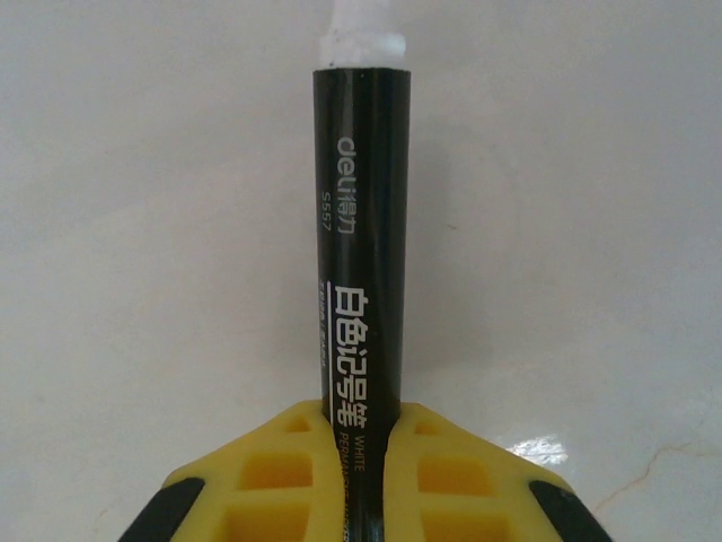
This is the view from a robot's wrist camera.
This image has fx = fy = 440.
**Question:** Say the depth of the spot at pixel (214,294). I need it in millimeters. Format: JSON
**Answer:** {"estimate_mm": 106}

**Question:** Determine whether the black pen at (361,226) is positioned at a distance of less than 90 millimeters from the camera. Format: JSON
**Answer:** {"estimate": true}

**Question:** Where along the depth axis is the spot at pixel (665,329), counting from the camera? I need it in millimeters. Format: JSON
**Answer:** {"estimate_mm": 102}

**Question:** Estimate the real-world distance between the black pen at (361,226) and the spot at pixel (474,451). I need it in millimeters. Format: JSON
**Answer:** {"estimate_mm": 41}

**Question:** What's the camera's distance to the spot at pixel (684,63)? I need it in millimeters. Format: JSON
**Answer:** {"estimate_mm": 91}

